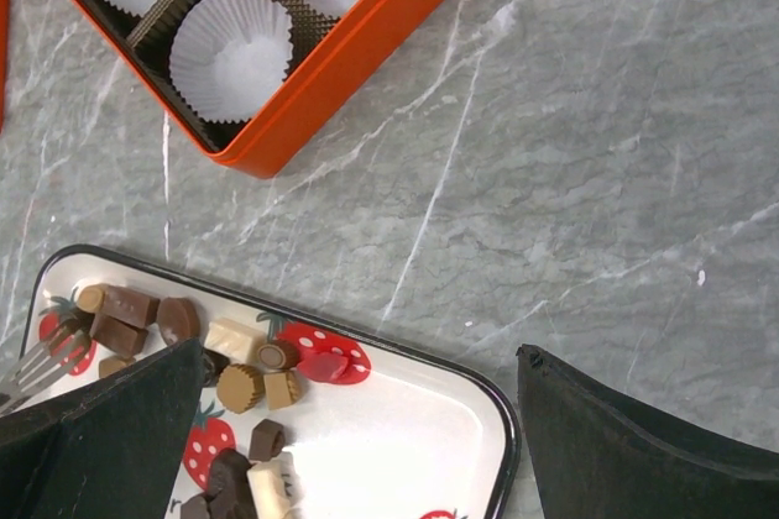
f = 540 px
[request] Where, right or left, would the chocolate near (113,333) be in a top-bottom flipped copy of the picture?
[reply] left
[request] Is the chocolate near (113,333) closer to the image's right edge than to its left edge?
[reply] no
